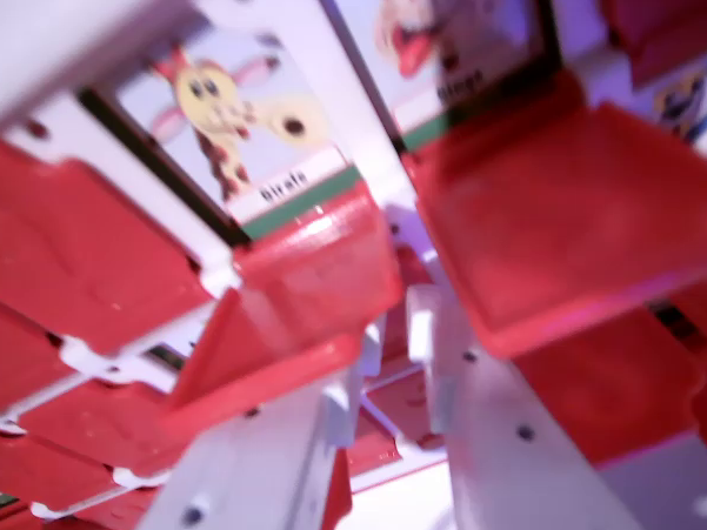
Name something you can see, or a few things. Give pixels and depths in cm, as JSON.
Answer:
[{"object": "giraffe card", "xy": [237, 129], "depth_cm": 6.0}, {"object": "partly seen card", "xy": [686, 96], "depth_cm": 6.4}]

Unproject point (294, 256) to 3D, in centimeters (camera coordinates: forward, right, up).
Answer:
(6.6, -1.0, 0.1)

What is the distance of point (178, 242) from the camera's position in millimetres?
66

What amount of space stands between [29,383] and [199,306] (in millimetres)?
39

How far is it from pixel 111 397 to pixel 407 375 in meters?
0.063

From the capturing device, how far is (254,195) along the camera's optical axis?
67 mm

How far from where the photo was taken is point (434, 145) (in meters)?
0.064

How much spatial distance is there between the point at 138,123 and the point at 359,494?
0.433 ft

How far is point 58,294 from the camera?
6.7 centimetres

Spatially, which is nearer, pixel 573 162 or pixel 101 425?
pixel 573 162

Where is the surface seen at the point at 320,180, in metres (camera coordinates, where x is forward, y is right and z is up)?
(0.067, -0.005, 0.014)

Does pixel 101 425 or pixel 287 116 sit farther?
pixel 101 425

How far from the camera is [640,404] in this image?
62mm

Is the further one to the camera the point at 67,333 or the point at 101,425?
the point at 101,425

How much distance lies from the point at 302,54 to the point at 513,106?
0.032m

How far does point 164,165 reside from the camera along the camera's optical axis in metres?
0.062

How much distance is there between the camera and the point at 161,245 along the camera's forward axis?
2.53 inches

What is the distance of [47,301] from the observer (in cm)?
6.7
